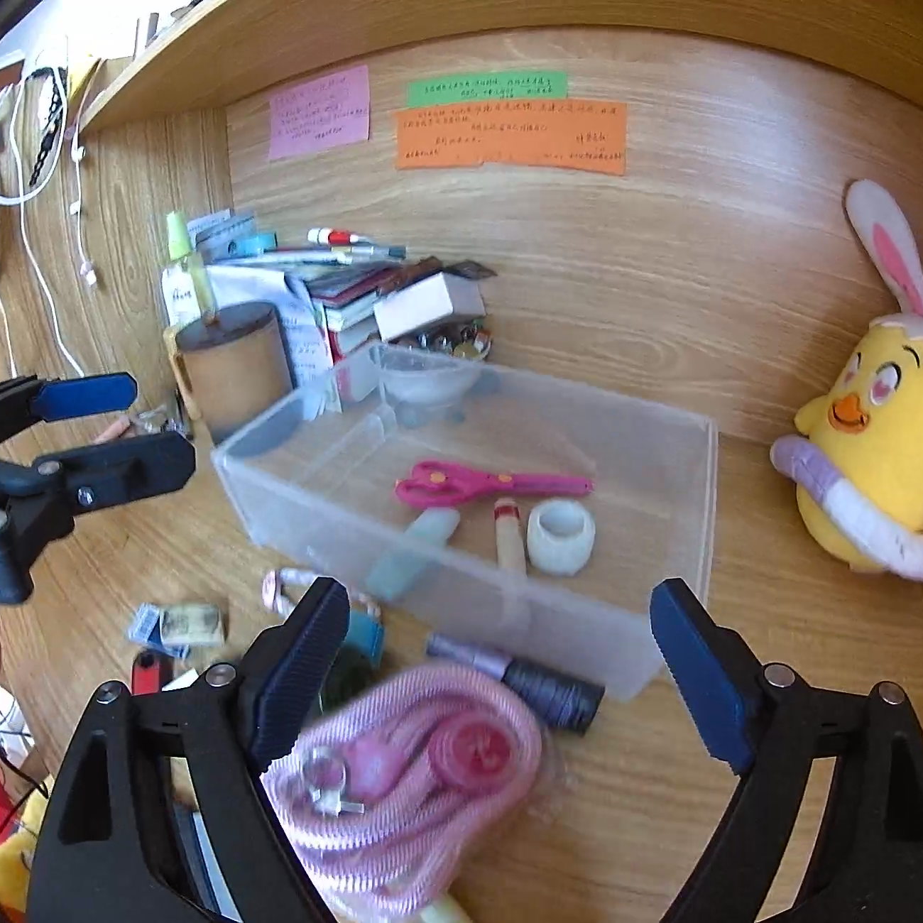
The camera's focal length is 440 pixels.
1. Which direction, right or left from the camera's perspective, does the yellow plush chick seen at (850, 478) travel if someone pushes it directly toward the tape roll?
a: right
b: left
b
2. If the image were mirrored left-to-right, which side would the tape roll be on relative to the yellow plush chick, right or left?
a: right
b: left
a
